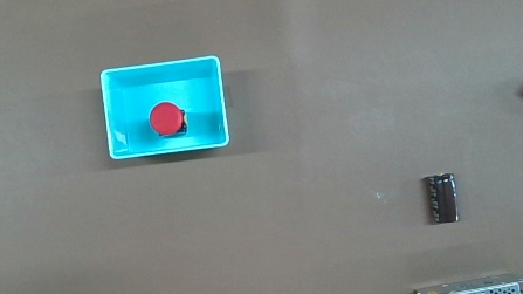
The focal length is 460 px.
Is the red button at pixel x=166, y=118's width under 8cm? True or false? true
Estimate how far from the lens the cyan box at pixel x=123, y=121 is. Maybe 59.9cm.
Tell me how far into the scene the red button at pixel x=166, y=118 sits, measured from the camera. 53.1cm.
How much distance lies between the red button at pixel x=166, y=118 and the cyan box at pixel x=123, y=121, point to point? They're about 9.3cm apart.
